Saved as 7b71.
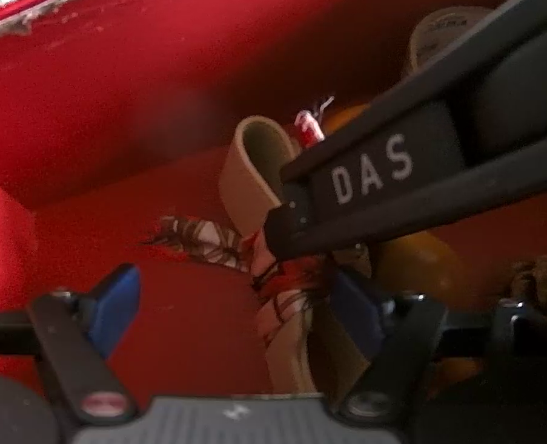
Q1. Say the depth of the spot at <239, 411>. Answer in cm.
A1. 6.3cm

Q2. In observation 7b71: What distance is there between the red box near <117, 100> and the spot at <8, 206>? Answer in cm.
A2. 8.7cm

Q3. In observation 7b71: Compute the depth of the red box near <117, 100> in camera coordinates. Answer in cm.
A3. 17.7cm

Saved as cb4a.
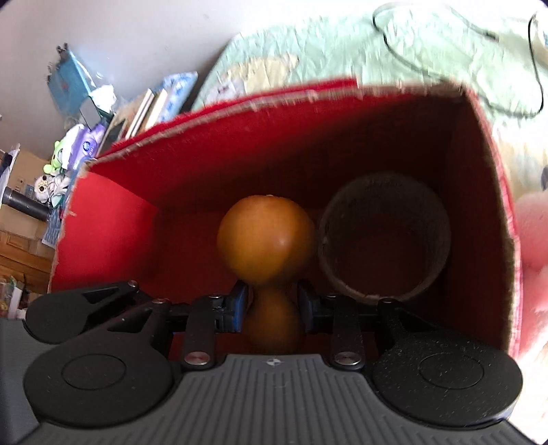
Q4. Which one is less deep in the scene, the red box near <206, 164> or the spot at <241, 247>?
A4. The spot at <241, 247>

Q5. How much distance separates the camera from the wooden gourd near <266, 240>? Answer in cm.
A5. 11.3cm

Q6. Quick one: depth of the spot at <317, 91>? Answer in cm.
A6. 10.3cm

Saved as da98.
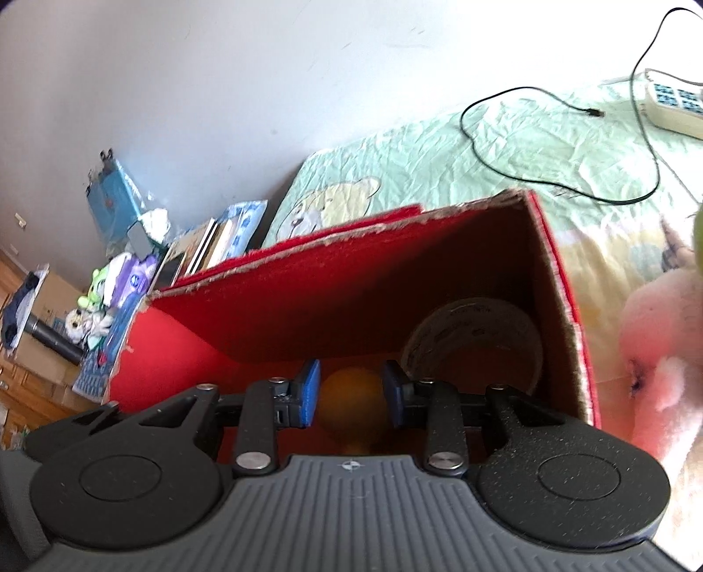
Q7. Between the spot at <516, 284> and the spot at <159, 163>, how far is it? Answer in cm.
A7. 75.7cm

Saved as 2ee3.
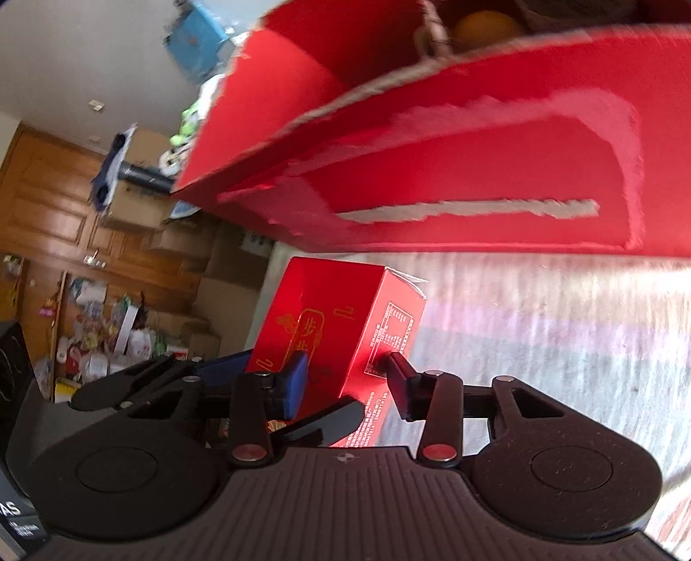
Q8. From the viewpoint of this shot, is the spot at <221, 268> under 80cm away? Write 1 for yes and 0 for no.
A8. 0

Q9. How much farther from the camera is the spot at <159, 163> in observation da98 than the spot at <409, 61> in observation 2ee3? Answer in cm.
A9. 37.8cm

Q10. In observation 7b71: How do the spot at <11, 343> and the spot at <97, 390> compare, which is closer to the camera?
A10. The spot at <97, 390>

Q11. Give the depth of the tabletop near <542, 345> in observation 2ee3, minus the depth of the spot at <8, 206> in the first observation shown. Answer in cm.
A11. -6.2cm

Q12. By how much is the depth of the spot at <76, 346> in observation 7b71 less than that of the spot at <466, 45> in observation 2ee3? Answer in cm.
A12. 7.3cm

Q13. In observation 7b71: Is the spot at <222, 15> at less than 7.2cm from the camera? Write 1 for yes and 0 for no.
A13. 0

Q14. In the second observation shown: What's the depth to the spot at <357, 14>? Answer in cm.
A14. 32.1cm

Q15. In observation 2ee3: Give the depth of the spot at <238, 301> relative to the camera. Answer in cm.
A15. 187.8cm

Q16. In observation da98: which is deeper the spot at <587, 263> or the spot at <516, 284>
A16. The spot at <587, 263>

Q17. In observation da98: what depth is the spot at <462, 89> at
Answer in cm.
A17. 42.5cm

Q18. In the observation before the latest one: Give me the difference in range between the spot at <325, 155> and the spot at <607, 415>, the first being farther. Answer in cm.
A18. 39.7cm

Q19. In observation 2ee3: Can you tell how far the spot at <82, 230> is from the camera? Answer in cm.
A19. 174.7cm

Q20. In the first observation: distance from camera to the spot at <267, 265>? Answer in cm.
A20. 17.5cm

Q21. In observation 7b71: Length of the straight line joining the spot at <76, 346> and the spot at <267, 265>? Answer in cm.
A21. 10.4cm

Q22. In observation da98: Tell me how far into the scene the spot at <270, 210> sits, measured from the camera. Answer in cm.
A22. 68.0cm

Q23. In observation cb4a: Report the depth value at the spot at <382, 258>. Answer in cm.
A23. 18.5cm

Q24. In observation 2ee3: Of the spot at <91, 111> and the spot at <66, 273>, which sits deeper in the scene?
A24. The spot at <66, 273>

